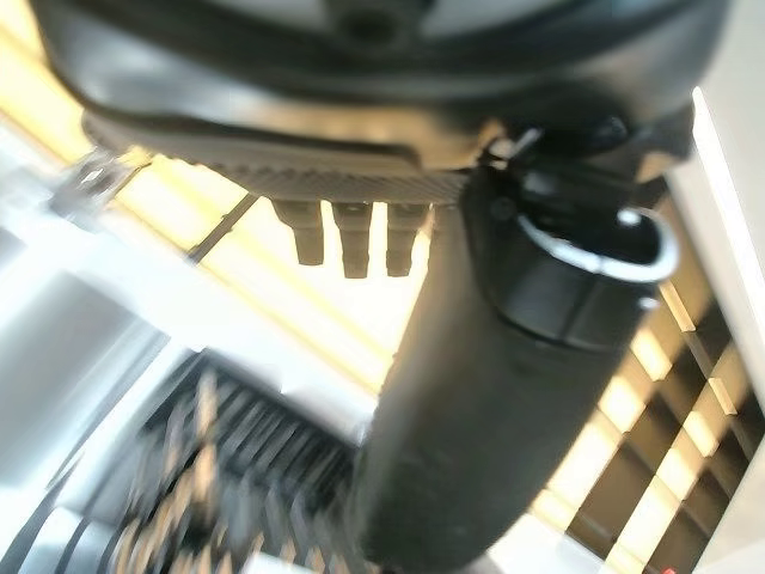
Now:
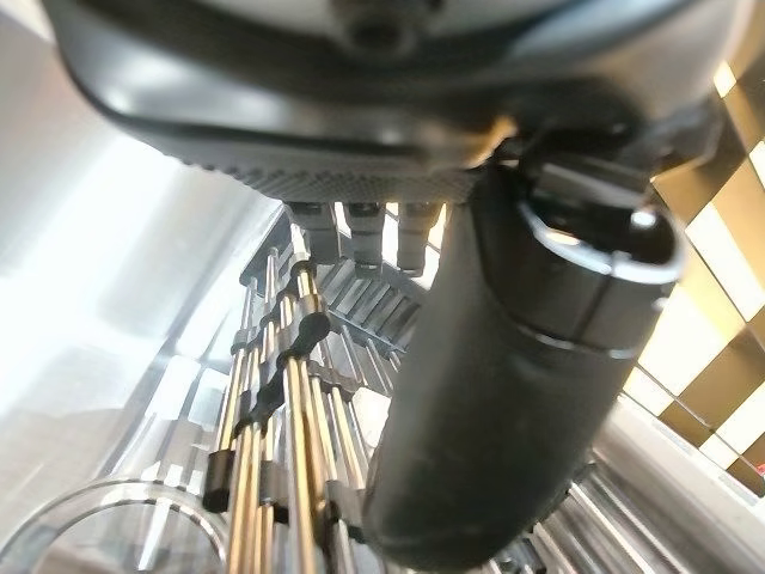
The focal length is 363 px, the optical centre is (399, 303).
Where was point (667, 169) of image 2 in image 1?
on the gripper
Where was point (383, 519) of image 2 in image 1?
on the gripper
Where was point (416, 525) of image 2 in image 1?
on the gripper
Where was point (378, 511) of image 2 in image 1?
on the gripper
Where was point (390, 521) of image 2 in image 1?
on the gripper
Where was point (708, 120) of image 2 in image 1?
on the gripper
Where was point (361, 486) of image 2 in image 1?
out of view
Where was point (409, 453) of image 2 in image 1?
on the gripper
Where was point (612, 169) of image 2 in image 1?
on the gripper
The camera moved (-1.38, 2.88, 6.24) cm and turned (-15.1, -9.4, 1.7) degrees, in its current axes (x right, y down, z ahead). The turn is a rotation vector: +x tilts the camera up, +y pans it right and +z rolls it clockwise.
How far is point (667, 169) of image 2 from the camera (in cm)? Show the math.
In image 1: it moves with the camera, so can't triangulate
Depth ≈ 5.7 cm
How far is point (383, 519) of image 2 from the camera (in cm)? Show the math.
In image 1: it moves with the camera, so can't triangulate
Depth ≈ 9.0 cm
